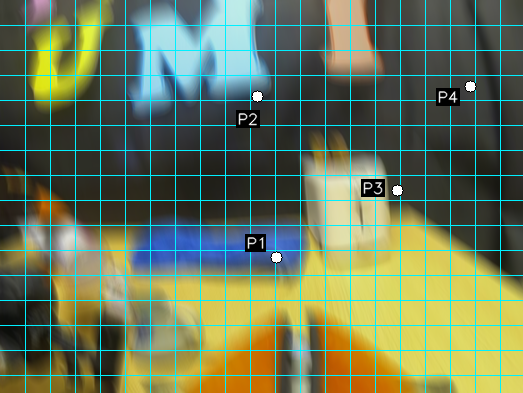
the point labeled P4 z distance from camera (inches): 19
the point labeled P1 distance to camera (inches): 17
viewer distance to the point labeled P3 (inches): 26
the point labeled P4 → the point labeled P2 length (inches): 20
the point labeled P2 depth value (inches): 26
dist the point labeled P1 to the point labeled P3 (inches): 16
